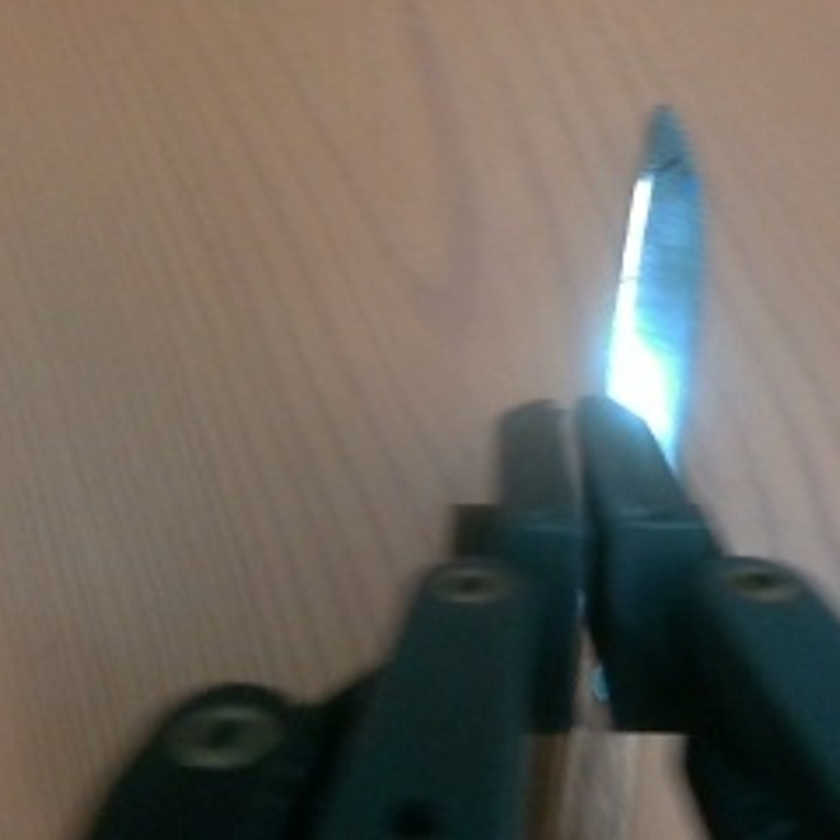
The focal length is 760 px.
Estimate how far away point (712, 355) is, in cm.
14.8
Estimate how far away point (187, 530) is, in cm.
14.3
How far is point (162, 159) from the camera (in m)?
0.165
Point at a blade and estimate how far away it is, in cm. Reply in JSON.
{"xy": [656, 299], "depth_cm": 15.1}
